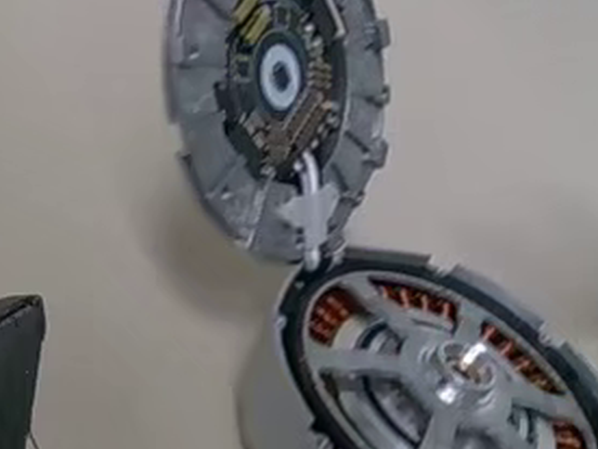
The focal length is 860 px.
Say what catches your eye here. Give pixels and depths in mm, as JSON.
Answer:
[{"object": "silvery spoked rotor", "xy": [462, 380], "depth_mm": 198}]

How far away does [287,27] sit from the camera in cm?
21.0

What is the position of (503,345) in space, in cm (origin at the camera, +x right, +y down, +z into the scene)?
(5.0, 3.0, 21.6)

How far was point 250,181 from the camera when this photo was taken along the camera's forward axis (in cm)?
19.4

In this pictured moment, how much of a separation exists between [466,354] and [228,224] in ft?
0.22

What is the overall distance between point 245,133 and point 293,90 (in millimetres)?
23

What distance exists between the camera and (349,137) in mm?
225

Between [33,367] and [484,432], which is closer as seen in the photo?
[33,367]

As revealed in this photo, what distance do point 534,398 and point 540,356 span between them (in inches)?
0.66

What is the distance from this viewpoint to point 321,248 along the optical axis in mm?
210

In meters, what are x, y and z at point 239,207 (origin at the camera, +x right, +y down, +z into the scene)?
(-0.013, -0.004, 0.189)

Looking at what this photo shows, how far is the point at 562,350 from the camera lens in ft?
0.73

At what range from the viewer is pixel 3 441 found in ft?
0.29

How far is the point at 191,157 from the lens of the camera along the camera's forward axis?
177 mm

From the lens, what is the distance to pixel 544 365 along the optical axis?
21.6 centimetres

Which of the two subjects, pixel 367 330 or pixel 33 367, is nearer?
pixel 33 367

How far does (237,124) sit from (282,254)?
1.24 inches
